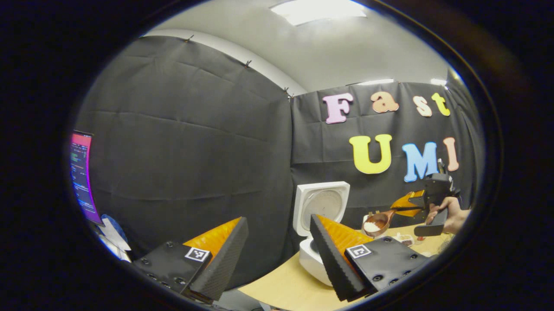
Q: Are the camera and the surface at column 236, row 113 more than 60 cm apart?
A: Yes.
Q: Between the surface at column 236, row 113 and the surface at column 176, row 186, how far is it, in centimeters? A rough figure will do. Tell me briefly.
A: Looks like 65 cm.
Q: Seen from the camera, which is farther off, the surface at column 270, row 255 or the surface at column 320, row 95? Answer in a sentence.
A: The surface at column 320, row 95, it's more distant.
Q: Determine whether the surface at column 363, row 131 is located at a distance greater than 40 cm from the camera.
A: Yes.
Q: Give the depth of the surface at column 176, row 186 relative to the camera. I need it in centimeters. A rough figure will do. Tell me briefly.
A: About 51 cm.
